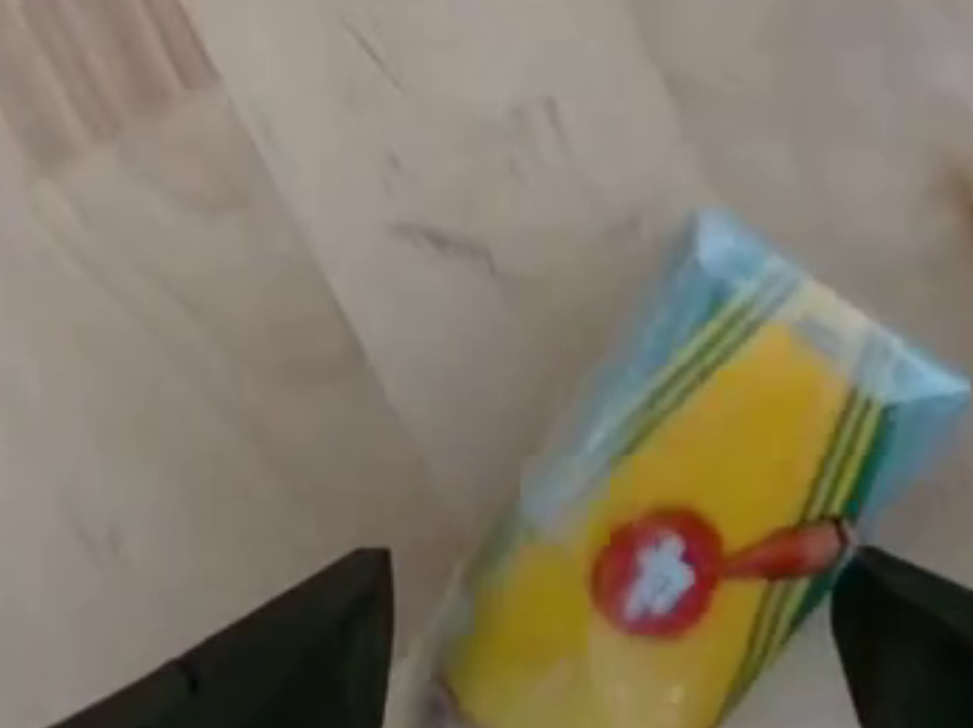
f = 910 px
How far is the packet at 676,591 from where the picture was taken? Roughly is fine.
Answer:
0.09 m.
